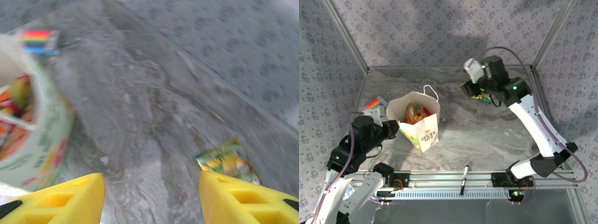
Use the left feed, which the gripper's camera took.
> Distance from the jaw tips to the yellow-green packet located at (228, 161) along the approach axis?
25.8 cm
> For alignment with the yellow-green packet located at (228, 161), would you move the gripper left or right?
Right
